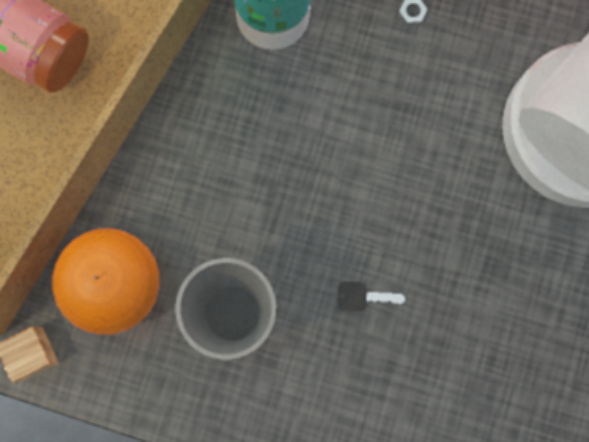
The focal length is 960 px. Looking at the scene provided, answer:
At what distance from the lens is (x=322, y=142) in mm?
771

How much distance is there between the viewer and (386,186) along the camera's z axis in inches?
30.21

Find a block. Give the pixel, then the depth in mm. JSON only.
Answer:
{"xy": [27, 354], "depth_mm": 714}

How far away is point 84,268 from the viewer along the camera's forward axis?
26.88 inches

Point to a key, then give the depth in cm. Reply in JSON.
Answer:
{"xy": [361, 296], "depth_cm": 75.2}

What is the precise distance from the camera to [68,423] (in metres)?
1.634

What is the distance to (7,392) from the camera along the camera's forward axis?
29.17 inches

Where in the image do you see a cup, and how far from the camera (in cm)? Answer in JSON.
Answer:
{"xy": [225, 309], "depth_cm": 74.8}

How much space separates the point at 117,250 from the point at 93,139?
3.29 inches

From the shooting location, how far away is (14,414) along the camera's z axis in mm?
1635

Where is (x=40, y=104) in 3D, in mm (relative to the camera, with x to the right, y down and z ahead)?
(-207, -95, 768)

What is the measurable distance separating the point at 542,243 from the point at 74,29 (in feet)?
1.316

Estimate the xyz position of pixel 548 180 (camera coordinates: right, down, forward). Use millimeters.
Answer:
(193, -31, 735)

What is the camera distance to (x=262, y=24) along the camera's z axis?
72.3 cm

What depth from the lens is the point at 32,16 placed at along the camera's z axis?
71.6cm
